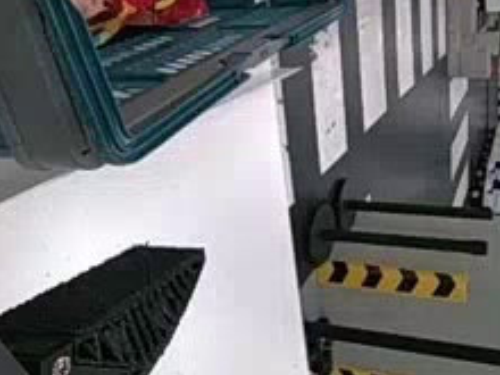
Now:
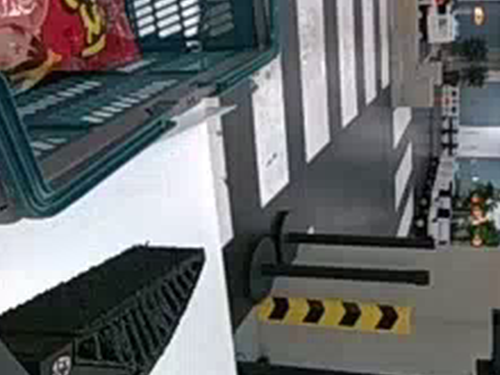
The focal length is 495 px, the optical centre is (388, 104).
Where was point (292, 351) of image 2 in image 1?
[350, 313]
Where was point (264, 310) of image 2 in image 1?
[324, 273]
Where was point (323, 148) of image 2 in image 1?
[380, 118]
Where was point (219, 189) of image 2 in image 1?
[282, 155]
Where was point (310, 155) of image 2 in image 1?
[367, 124]
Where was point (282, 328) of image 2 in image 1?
[342, 291]
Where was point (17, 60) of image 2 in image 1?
[93, 10]
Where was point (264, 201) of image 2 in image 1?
[323, 168]
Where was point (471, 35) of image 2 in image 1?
out of view
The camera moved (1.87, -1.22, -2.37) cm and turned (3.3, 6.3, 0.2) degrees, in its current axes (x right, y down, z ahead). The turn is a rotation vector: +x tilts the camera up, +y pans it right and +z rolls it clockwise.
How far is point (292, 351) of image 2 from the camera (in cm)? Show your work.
Same point in image 1: (350, 313)
Lens distortion: small
Corrected for the turn = (350, 313) rotated by (-3.3, -6.3, -0.2) degrees = (294, 351)
Disparity in x = 294 - 292 = 2 px, too small to triangulate
Estimated depth ≈ 257.5 cm
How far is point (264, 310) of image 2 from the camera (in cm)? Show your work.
Same point in image 1: (324, 273)
Lens distortion: small
Corrected for the turn = (324, 273) rotated by (-3.3, -6.3, -0.2) degrees = (266, 310)
Disparity in x = 266 - 264 = 2 px, too small to triangulate
Estimated depth ≈ 254.6 cm
